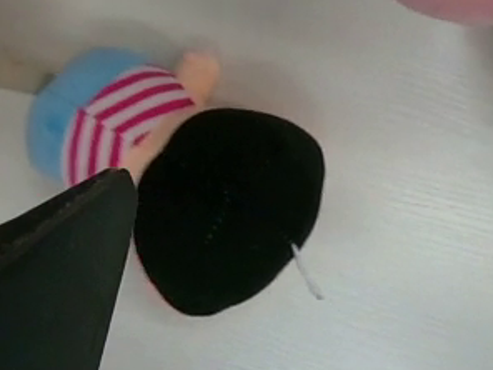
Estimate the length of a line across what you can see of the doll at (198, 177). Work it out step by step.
True size ≈ 16.1 cm
Opposite edges: (80, 57), (284, 264)
Size in the image = √((284 - 80)² + (264 - 57)²) = 291 px
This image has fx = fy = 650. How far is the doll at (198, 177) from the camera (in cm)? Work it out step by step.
Depth = focal length × true size / size in the image = 650 × 16.1 / 291 = 36.0 cm
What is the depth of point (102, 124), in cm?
34.5
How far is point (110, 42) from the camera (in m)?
0.418
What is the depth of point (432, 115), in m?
0.421
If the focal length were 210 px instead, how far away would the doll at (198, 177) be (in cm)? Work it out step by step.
Depth = focal length × true size / size in the image = 210 × 16.1 / 291 = 11.6 cm
